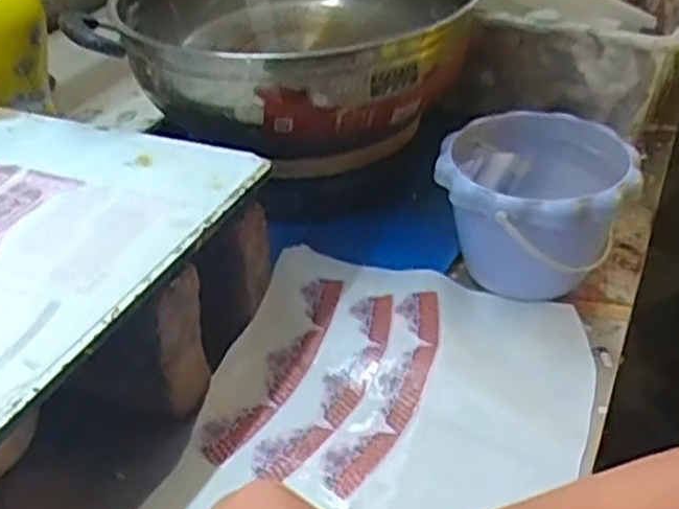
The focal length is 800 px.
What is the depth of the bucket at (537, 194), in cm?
71.0
